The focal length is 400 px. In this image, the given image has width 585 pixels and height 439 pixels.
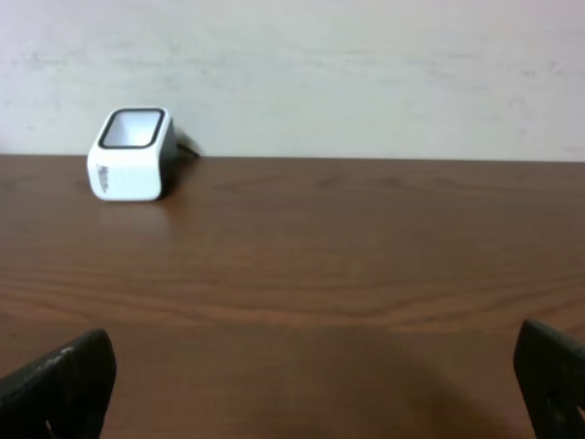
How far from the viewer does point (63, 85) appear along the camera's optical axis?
57.0 cm

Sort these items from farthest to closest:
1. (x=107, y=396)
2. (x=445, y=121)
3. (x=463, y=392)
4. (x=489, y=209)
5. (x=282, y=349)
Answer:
(x=445, y=121) > (x=489, y=209) > (x=282, y=349) > (x=463, y=392) > (x=107, y=396)

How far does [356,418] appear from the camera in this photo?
0.255m

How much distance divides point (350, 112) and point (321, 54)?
91mm

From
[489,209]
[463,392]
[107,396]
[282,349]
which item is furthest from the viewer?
[489,209]

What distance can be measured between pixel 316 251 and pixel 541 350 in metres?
0.330

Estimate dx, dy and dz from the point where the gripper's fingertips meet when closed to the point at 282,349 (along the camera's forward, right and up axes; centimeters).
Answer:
(21.1, -1.1, -6.6)

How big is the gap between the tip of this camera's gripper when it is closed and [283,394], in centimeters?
19.7

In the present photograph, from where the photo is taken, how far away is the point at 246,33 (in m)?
0.518

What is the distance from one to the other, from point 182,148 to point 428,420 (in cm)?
50.4

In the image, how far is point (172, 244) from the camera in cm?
43.0

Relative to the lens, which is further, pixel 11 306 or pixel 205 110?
pixel 205 110

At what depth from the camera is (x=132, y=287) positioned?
0.372 m

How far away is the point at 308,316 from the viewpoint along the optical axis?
33.4 centimetres

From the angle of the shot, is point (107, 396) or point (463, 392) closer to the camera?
point (107, 396)

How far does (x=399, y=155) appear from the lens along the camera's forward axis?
0.597 metres

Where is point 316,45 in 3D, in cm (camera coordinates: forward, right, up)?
(51.9, 3.2, 23.0)

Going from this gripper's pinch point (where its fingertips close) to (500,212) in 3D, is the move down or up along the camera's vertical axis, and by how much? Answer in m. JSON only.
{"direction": "up", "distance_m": 0.043}

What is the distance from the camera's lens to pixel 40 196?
53.0 cm

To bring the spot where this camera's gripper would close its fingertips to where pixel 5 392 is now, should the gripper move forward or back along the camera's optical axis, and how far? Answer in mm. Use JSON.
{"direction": "back", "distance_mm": 27}

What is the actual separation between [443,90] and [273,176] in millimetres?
265

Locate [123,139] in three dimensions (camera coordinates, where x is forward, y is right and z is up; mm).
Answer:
(502, -211, 100)

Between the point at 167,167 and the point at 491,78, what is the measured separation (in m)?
0.456

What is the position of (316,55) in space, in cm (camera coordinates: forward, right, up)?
(52.6, 3.2, 21.9)

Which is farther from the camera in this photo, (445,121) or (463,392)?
(445,121)

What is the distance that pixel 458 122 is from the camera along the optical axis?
1.851 feet

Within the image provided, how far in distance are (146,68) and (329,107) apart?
0.851 feet
